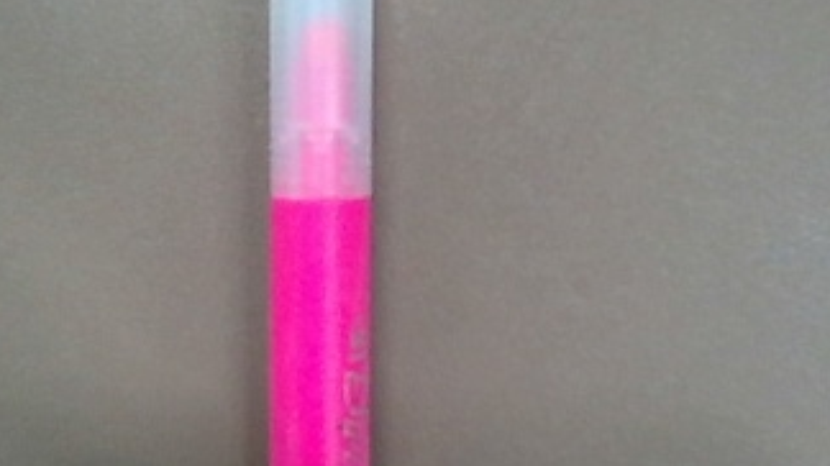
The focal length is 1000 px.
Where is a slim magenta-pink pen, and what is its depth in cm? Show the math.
Position in the image: (324, 382)
Endpoints: (269, 383), (369, 384)
Apparent size = √((369 - 269)² + (384 - 383)²) = 100 px
Real size ≈ 1.5 cm
Distance from the camera = focal length · real size / apparent size = 1000 · 1.5 / 100 = 15.0 cm
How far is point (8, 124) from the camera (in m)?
0.16
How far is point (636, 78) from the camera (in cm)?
15.8
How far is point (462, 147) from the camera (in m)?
0.16
